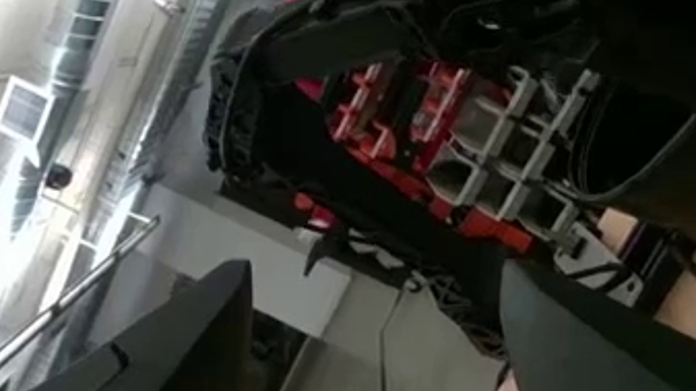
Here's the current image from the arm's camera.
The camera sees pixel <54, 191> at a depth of 15.7 ft.
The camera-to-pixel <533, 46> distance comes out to 0.9 ft.
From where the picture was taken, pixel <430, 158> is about 7.6 ft away.
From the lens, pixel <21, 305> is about 15.5 ft away.
